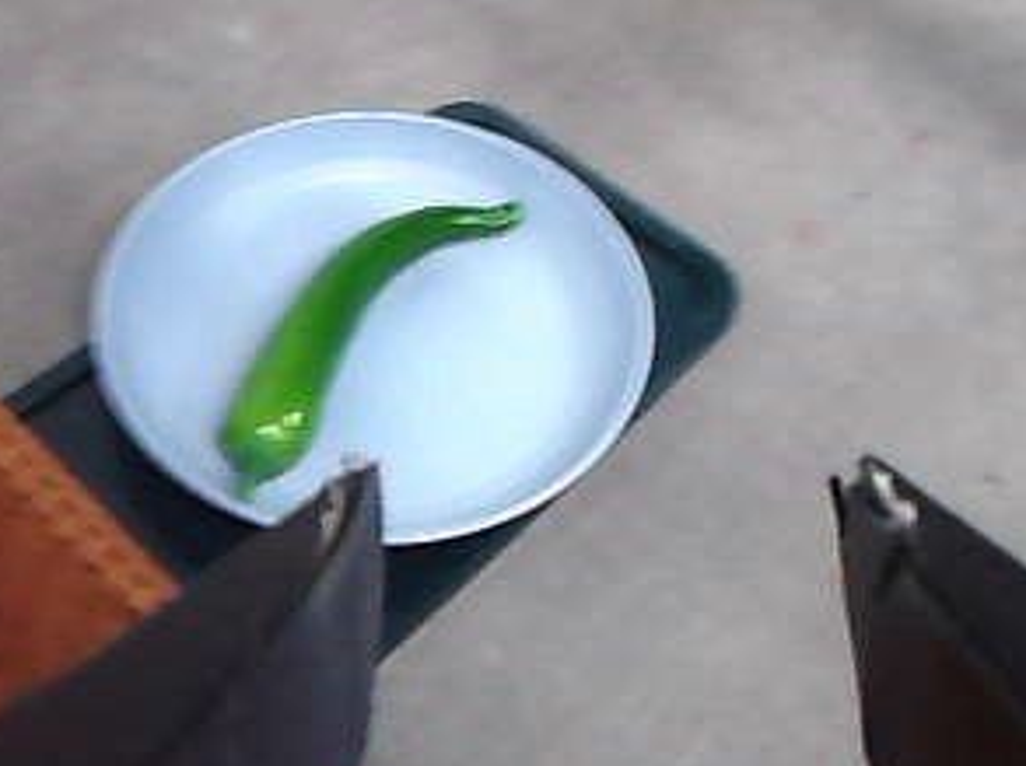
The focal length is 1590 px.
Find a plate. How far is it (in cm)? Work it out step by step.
Position in the image: (495, 365)
Opposite edges: (92, 327), (653, 327)
Apparent size = 653 - 92 = 561 px
Physical size ~ 20.8 cm
Depth = focal length * physical size / apparent size = 1590 * 20.8 / 561 = 59.0 cm
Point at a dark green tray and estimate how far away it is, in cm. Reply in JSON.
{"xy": [698, 295], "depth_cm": 64.2}
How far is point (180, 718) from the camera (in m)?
0.09
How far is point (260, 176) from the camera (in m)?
0.65
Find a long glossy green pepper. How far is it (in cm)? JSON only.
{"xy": [267, 428], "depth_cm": 54.7}
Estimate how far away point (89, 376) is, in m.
0.58
